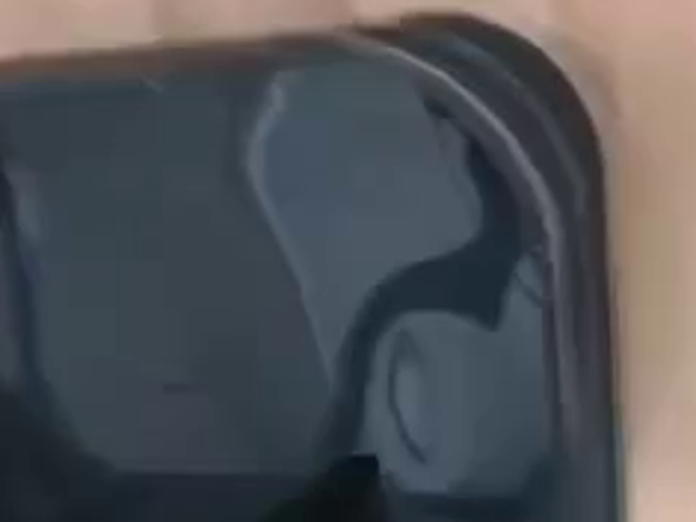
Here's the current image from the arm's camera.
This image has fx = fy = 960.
- Find the distance between the point at (676, 449) and the camera. [inches]
- Approx. 8.7 inches.
- What's the depth to the point at (682, 499), in inches?
- Approx. 8.8 inches.
- If I'm looking through this camera, how far away is the point at (114, 161), in inches?
- Approx. 9.1 inches.
- In this picture, how far from the camera is the point at (114, 292), in inches?
- Approx. 9.4 inches.
